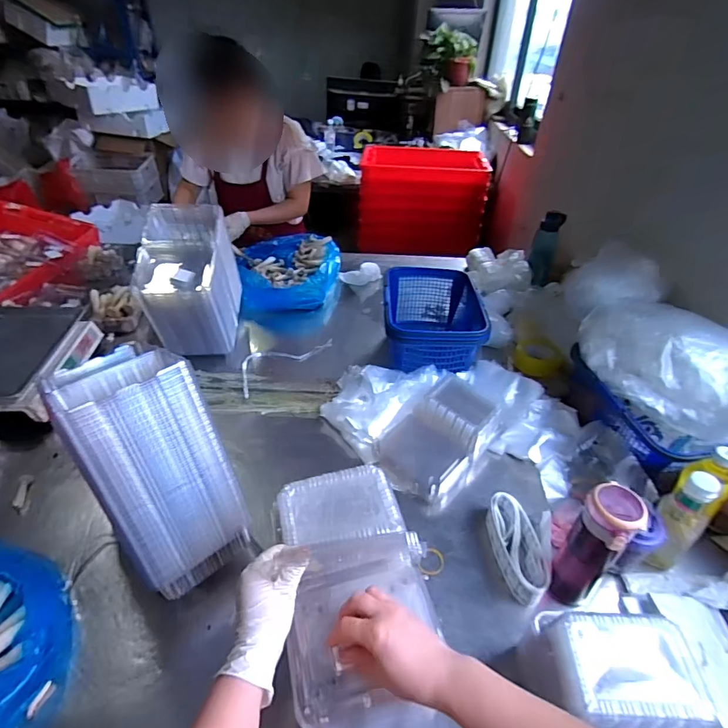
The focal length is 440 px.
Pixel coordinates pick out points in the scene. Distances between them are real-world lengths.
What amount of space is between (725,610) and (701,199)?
880 mm

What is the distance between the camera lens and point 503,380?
100.4 cm

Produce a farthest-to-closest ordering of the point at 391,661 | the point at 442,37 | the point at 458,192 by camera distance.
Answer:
the point at 442,37, the point at 458,192, the point at 391,661

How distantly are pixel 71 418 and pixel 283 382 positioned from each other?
56.0 centimetres

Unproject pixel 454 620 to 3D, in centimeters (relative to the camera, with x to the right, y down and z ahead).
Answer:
(13.9, 39.3, 67.4)

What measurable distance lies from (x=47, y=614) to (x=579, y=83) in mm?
1969

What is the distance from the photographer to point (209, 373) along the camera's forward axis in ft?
3.481

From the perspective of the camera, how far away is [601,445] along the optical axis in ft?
2.760

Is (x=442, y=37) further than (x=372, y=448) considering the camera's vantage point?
Yes

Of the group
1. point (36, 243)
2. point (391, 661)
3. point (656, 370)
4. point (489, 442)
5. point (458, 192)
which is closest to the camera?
point (391, 661)

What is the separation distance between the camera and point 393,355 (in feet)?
3.364

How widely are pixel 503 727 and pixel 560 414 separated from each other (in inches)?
27.26

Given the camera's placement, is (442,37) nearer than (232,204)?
No

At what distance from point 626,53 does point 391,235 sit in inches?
42.71

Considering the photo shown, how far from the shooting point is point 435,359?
0.997 meters

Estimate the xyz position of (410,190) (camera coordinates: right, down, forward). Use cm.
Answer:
(20.5, -77.3, 196.0)

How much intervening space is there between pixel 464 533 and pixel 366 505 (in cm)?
30.2

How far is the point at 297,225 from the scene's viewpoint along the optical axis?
5.132ft

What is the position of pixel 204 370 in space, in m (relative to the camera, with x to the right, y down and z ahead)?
(-0.393, 0.015, 1.084)

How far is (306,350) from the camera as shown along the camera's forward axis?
1158 millimetres

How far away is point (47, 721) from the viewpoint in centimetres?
56.4

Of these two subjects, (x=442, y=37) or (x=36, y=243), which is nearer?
(x=36, y=243)

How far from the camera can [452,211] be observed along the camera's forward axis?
76.57 inches
